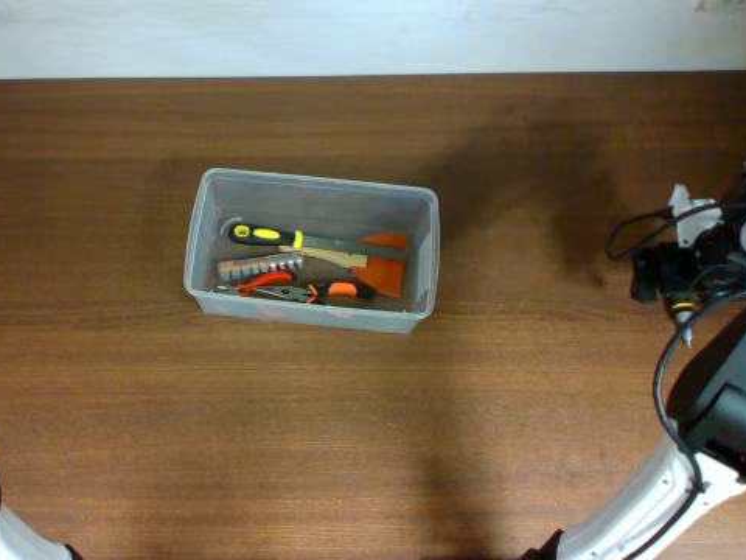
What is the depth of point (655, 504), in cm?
59.7
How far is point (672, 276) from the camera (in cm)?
83.4
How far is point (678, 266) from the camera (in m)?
0.837
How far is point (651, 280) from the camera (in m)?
0.854
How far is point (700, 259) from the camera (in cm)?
79.5
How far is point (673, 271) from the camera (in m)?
0.835
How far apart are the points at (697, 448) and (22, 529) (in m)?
0.555
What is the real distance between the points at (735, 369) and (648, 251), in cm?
37.4
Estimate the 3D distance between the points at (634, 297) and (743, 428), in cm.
40.4
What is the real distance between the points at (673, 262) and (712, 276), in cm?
5.2
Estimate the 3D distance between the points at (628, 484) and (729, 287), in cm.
33.1
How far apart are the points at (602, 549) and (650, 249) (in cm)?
39.6
